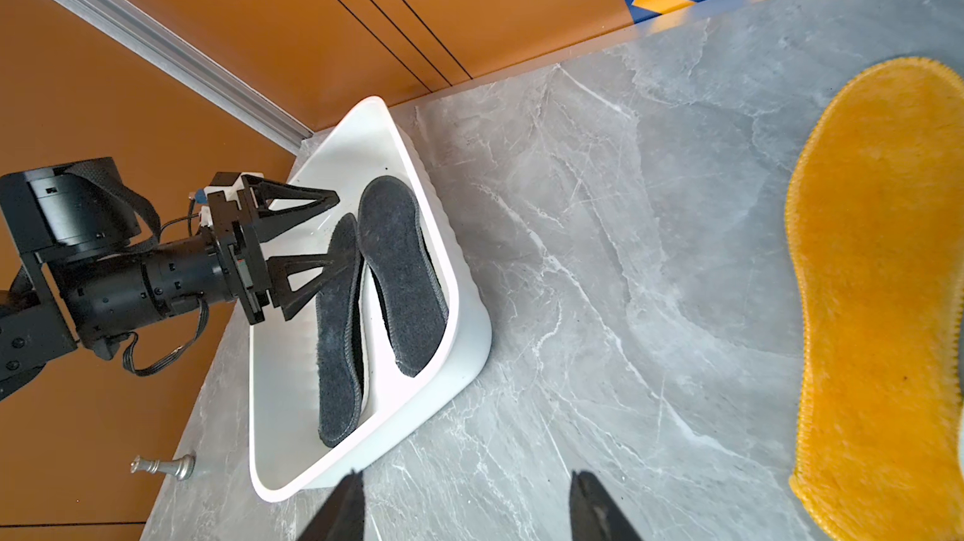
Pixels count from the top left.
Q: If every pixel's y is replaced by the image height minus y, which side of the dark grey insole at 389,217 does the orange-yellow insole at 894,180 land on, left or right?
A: right
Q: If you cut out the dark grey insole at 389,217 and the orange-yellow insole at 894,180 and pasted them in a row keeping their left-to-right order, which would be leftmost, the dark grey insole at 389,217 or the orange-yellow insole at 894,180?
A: the dark grey insole
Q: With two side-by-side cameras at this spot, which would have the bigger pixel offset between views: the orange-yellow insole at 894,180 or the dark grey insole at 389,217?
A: the orange-yellow insole
